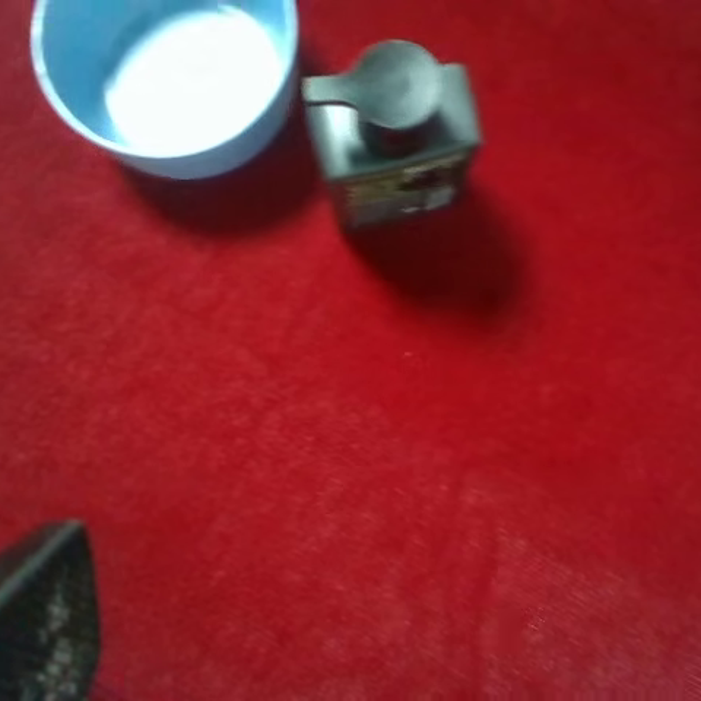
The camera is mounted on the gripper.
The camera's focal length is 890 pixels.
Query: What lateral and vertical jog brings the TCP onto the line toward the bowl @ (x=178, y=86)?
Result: left by 104 millimetres, up by 23 millimetres
